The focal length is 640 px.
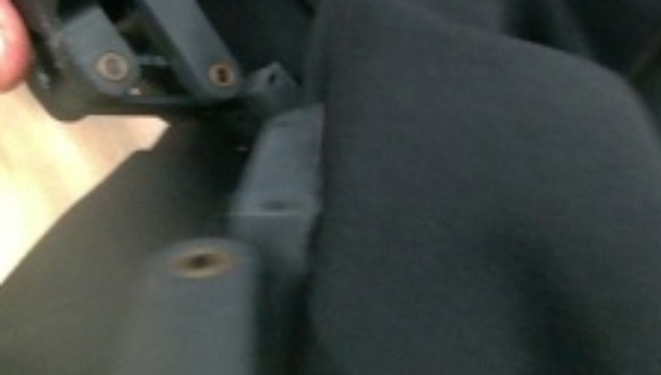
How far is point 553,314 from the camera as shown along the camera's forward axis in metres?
0.063

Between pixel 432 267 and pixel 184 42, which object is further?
pixel 184 42

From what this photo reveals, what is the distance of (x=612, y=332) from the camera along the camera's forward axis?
0.062 m

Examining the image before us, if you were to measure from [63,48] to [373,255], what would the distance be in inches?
2.84

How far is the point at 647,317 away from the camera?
0.204ft

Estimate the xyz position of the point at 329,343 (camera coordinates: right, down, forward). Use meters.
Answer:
(0.000, 0.015, 0.065)

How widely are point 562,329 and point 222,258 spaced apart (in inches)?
1.37

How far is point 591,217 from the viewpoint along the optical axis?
66 millimetres

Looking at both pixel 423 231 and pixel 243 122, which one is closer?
pixel 423 231

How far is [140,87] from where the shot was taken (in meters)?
0.105

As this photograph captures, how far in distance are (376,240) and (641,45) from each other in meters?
0.082

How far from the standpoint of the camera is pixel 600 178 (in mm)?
68

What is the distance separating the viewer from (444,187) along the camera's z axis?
0.233 feet

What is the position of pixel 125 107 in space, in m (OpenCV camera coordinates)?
(-0.035, -0.014, 0.110)

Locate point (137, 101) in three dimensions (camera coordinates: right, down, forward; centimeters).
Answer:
(-3.1, -1.4, 10.4)

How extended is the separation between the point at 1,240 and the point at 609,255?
151 mm

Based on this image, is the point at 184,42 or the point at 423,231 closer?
the point at 423,231

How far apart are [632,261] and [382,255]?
0.025 m

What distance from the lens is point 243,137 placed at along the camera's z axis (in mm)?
127

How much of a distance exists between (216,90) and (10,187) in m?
0.095

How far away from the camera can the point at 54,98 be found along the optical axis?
12.0 centimetres
